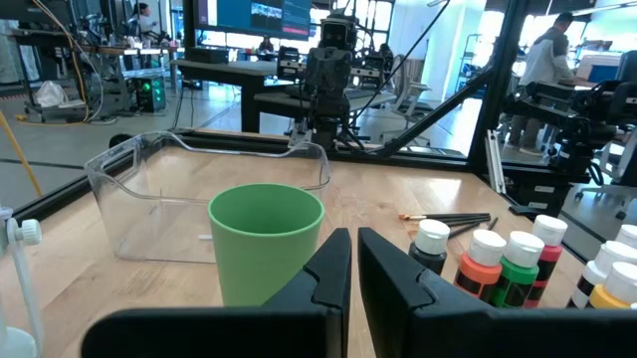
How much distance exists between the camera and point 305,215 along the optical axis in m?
0.265

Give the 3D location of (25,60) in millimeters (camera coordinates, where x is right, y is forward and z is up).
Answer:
(-3341, 3612, 1381)

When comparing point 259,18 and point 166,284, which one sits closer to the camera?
point 166,284

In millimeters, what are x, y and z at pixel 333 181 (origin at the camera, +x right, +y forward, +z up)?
(25, 632, 2)

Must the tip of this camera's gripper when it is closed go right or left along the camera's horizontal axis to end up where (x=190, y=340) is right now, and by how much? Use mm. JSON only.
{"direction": "left", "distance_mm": 25}

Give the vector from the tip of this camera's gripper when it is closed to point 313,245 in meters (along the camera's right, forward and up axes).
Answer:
(-0.016, 0.120, -0.026)

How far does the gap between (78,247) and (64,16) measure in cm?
448.1

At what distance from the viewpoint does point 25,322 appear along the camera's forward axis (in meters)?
0.271

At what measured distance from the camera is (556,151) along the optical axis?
2.596 feet

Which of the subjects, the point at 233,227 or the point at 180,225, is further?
the point at 180,225

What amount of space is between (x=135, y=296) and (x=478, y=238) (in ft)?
1.058

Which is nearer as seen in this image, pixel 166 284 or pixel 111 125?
pixel 166 284

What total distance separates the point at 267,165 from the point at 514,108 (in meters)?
0.586

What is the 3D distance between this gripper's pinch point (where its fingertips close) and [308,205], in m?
0.156

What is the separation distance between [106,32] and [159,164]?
430.6 centimetres

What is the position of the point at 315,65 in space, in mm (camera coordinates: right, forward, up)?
(-10, 514, 187)

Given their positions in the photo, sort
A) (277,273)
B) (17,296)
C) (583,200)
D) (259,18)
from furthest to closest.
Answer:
(583,200) → (259,18) → (17,296) → (277,273)

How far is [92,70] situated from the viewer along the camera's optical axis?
3835mm

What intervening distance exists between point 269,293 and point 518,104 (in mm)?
762

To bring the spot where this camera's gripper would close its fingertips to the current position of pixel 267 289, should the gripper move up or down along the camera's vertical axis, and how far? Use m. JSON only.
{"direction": "down", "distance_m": 0.055}

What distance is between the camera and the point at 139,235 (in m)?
0.344

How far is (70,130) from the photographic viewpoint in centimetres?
346.4

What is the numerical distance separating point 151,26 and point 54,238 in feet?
16.223

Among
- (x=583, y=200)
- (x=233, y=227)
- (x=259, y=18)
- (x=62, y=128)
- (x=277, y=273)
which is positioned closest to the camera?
(x=277, y=273)

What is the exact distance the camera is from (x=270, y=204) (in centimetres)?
27.6

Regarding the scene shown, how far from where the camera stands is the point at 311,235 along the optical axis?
0.221 m

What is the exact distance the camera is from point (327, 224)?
0.474 metres
